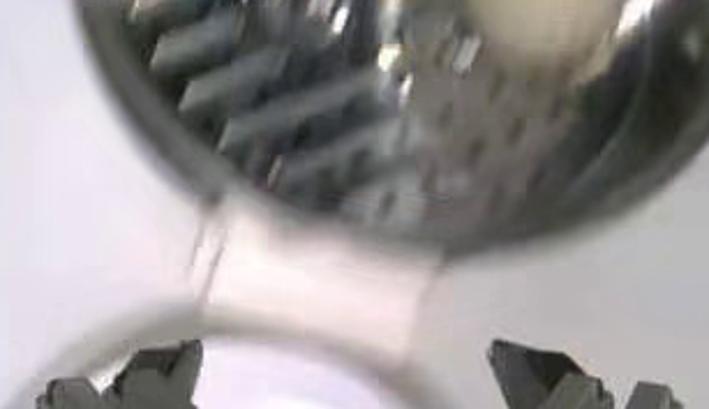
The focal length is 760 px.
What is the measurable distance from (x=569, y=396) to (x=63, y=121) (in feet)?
1.091

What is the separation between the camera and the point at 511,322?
0.453 meters

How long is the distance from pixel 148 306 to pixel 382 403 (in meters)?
0.139

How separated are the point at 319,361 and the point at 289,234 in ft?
0.236

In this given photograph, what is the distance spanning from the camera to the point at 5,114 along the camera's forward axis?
1.341 feet

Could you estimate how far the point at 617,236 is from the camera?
0.476 m

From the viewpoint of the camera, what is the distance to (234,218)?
1.398 feet

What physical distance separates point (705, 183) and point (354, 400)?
265 millimetres

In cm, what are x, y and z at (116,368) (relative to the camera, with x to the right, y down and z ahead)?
(-12.9, 8.8, 40.4)

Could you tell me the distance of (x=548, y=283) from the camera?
463mm

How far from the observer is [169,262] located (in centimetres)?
41.6

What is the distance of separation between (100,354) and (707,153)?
392 mm

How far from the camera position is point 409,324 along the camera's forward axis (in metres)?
0.434

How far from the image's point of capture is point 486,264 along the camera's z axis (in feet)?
1.495

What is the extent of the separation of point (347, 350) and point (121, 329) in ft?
0.406

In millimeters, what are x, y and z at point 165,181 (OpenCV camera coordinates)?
(-108, -13, 423)

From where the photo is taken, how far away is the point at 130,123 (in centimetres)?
42.2

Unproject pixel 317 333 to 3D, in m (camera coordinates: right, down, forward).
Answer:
(-0.021, 0.070, 0.416)
